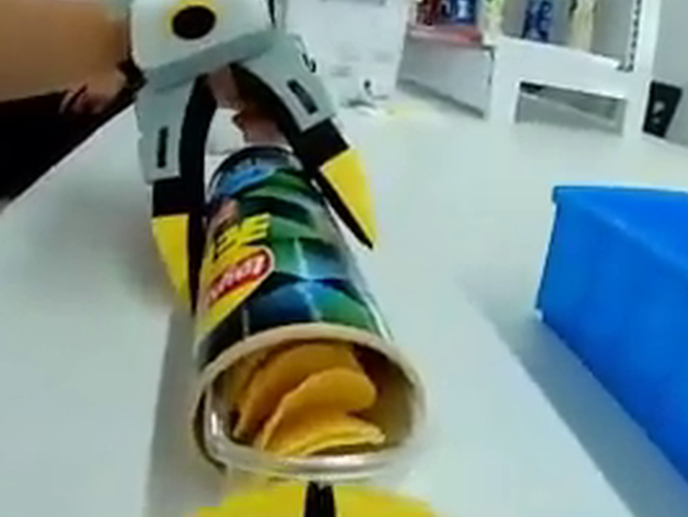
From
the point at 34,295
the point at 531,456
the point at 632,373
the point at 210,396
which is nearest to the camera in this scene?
the point at 210,396

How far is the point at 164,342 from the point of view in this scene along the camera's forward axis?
9.53 inches

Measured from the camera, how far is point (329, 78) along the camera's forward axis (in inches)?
42.23

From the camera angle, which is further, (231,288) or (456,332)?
(456,332)

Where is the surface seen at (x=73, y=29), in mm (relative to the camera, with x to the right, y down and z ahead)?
(-192, -160, 328)

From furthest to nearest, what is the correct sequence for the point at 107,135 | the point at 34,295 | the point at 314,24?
the point at 314,24, the point at 107,135, the point at 34,295

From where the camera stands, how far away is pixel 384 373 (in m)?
0.155

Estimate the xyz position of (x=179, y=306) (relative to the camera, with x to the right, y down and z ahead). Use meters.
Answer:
(-0.085, 0.026, 0.274)

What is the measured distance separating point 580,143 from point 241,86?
29.40 inches

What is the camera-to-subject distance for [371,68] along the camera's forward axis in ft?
3.531

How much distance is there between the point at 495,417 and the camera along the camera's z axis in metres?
0.214

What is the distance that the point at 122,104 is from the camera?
1068 mm

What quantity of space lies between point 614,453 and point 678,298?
6.7 centimetres

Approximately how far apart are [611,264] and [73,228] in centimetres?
33.4

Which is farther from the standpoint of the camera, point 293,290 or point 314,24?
point 314,24

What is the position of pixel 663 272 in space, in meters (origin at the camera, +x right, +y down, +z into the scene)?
(0.128, 0.008, 0.192)

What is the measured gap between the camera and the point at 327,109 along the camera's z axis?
0.939 feet

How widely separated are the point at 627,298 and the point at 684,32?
9.583ft

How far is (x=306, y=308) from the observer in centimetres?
15.1

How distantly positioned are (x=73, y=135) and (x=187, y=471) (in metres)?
1.077

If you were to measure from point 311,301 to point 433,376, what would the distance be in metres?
0.106

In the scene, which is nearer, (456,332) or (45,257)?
(456,332)

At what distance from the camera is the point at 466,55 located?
3.508ft
